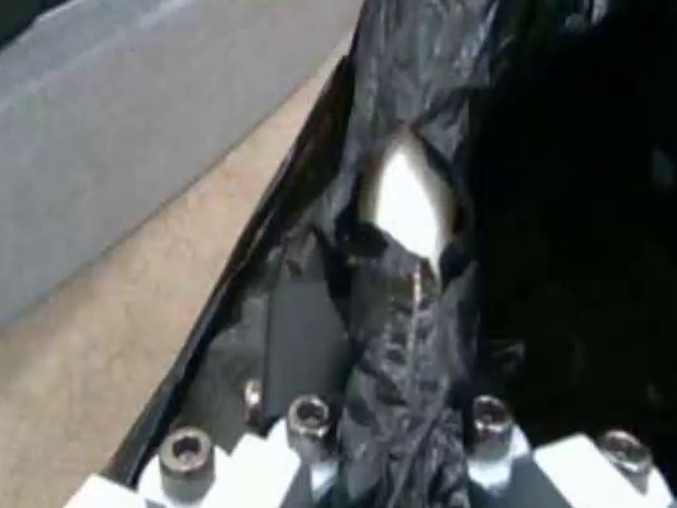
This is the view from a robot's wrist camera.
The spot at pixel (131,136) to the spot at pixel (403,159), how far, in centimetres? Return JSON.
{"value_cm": 47}
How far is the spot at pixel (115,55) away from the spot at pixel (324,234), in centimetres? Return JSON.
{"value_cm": 42}
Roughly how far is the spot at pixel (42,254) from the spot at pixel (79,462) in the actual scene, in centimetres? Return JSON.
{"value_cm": 14}
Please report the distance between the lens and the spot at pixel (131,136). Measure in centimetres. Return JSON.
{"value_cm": 55}
